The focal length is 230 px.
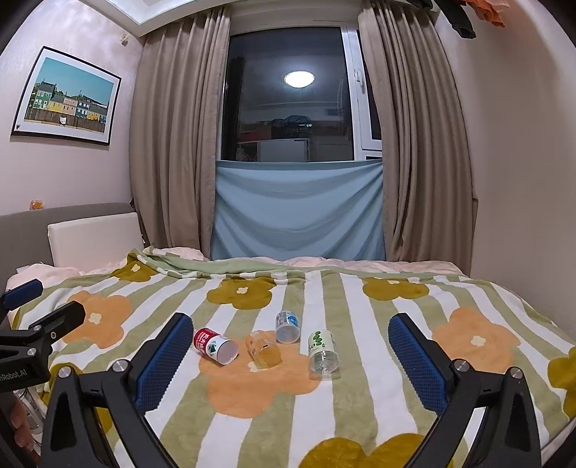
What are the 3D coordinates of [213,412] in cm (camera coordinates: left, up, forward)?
(12.7, -29.7, 28.9)

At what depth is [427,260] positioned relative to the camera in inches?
46.08

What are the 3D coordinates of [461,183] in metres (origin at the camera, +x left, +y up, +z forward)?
(-1.015, 0.314, 1.064)

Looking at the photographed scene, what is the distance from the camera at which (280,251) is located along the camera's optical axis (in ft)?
4.490

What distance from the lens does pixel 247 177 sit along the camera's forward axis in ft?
4.312

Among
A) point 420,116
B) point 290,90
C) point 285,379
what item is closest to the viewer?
point 285,379

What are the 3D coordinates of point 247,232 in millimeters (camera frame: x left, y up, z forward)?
(235, 11, 1346)

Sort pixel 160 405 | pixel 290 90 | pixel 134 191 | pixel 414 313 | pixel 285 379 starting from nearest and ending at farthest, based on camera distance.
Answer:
1. pixel 160 405
2. pixel 285 379
3. pixel 414 313
4. pixel 134 191
5. pixel 290 90

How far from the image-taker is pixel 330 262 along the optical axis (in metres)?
1.065

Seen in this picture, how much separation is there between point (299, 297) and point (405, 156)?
35.55 inches

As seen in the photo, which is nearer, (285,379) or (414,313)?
(285,379)

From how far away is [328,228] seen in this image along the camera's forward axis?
136.1cm

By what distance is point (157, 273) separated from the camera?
882 millimetres

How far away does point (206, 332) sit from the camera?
0.472 m

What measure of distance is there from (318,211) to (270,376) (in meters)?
1.054

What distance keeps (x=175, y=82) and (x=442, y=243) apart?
1.840 m

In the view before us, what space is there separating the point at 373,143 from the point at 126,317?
145.0 centimetres

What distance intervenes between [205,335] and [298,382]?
0.760 ft

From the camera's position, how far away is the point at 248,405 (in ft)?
1.037

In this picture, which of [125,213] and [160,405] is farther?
[125,213]

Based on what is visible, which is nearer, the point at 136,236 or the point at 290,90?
the point at 136,236

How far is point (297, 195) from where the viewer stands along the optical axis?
1331 millimetres

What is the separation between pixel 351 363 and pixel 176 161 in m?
1.199
